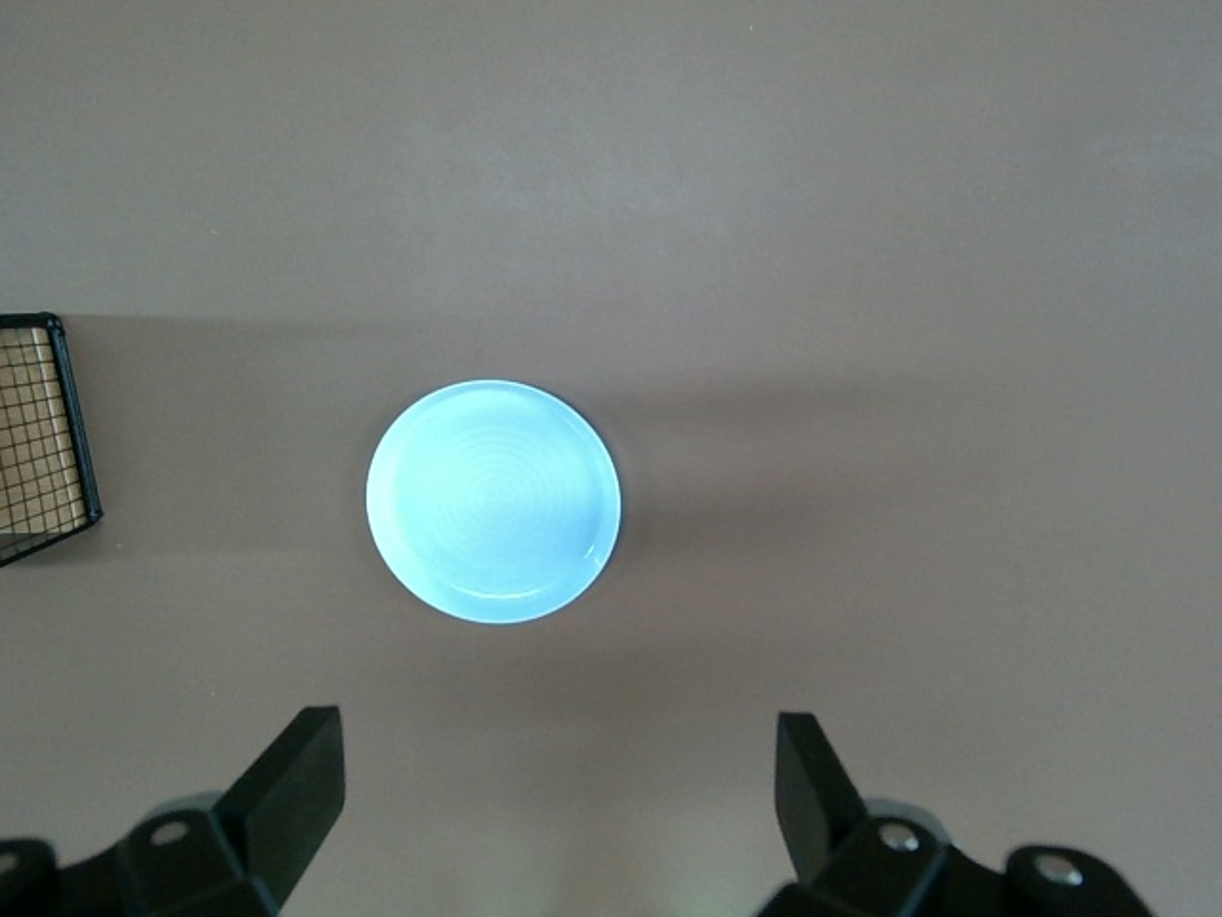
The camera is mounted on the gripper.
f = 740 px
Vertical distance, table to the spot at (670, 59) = 0.000 meters
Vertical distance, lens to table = 0.531 meters
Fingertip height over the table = 0.386 meters
